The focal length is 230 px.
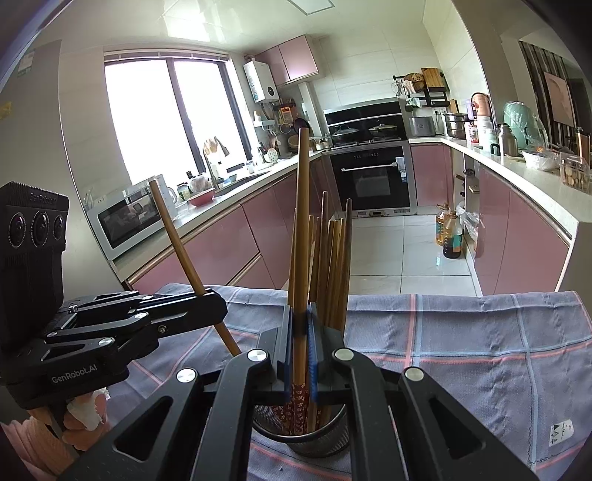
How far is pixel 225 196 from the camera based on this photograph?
1162 mm

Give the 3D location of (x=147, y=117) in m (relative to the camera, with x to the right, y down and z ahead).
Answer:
(-1.113, -1.028, 1.169)

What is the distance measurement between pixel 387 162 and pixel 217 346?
215.3cm

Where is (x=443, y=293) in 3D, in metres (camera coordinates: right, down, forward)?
(0.889, 0.226, 1.163)

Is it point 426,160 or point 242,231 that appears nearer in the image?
point 242,231

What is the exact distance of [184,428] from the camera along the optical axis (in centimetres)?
4.4

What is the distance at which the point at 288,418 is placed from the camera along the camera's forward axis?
15.5 cm

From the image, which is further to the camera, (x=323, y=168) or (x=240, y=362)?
(x=323, y=168)

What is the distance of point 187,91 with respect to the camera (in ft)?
4.748

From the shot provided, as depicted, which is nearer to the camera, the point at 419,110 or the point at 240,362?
the point at 240,362

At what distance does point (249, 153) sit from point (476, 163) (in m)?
2.107

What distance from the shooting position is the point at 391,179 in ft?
6.599

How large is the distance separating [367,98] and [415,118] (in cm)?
69.4

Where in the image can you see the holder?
(318, 440)

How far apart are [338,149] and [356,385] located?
7.625ft

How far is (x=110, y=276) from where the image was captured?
1.671 ft

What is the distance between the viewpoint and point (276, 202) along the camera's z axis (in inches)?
58.39

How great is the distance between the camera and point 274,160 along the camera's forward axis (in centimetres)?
222.5
